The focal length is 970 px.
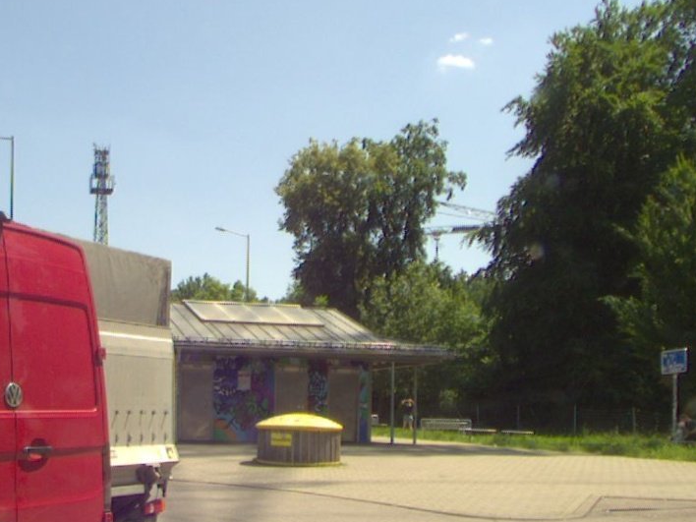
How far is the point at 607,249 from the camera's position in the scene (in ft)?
182

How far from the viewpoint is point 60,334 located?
5.67 meters

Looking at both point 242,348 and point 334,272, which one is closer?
point 242,348

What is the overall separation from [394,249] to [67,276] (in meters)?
58.3

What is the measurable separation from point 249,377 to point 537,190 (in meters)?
30.0

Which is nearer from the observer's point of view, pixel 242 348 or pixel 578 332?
pixel 242 348

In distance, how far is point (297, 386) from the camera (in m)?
30.0

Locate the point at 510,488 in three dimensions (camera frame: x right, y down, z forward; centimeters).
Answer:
(284, 386, 1749)

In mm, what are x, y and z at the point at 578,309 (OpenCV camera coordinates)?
(11417, 2520, 52052)

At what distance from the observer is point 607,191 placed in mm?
53723

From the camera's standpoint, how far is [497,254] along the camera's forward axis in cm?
5631

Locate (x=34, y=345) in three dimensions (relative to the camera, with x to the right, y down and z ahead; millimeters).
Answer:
(-1826, 455, 5448)

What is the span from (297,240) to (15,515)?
212 ft

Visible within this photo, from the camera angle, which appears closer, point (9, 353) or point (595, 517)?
point (9, 353)

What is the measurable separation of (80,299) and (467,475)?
15.0m

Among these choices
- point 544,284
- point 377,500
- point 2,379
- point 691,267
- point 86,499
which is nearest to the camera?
point 2,379

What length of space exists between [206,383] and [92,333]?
918 inches

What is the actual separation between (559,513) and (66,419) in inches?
389

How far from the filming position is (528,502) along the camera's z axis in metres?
15.4

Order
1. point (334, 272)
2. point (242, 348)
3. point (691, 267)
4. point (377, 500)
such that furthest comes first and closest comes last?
1. point (334, 272)
2. point (691, 267)
3. point (242, 348)
4. point (377, 500)

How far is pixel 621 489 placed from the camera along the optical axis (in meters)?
17.7

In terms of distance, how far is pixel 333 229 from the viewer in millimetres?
64819

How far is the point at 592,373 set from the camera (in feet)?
169
